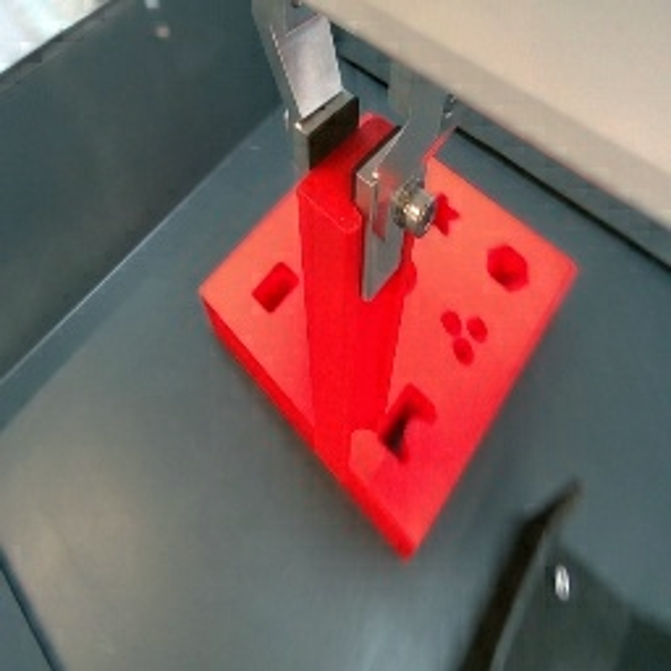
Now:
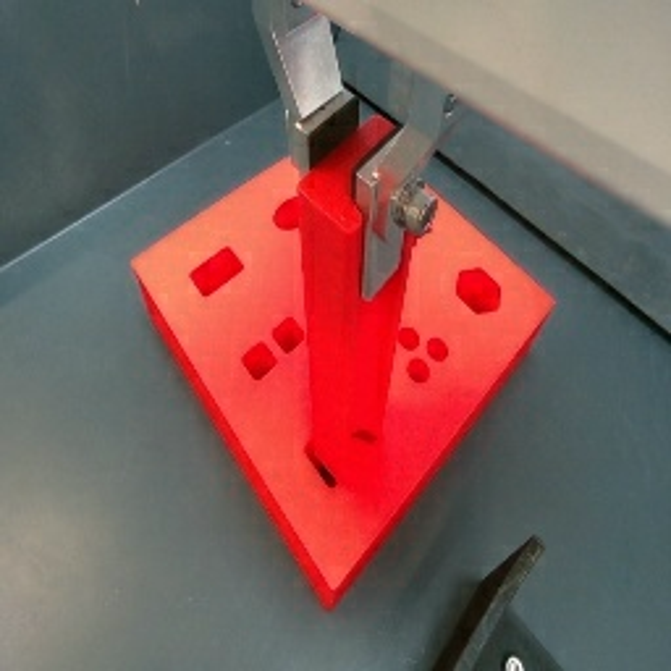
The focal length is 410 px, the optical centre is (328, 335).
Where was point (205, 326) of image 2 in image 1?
[275, 340]
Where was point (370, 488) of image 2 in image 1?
[435, 460]
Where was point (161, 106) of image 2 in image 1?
[193, 128]
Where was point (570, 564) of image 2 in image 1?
[601, 494]
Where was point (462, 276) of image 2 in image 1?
[492, 255]
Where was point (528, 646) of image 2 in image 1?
[571, 565]
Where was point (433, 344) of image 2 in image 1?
[473, 325]
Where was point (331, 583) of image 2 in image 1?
[413, 541]
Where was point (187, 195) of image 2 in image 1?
[226, 208]
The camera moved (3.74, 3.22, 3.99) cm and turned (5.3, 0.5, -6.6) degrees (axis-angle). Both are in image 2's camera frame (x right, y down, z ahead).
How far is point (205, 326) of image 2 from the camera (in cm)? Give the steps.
Match in image 1: (275, 340)
Lens distortion: small
Without the rotation = (275, 340) rotated by (-5.3, -0.5, 6.6) degrees = (269, 372)
Parallax in x = 269 − 205 = 64 px
Pixels from centre = 269 − 328 = -59 px
Depth = (focal length × move right − pixels from centre × move ahead) / parallax = (410 × 3.74 − (-59) × 3.99) / 64 = (1533.4 − (-235.41)) / 64 = 1768.81 / 64 = 27.6 cm
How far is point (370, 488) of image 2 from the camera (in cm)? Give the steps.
Match in image 1: (435, 460)
Lens distortion: small, but non-square pixels can throw off triangulation
Depth ≈ 23.4 cm
